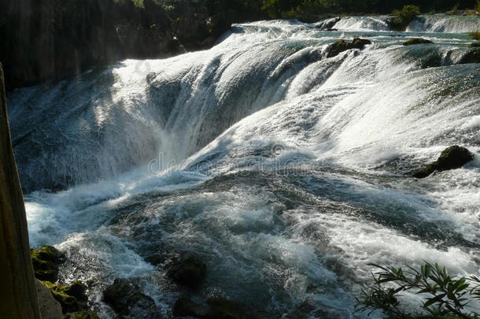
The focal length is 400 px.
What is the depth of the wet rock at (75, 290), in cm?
425.8
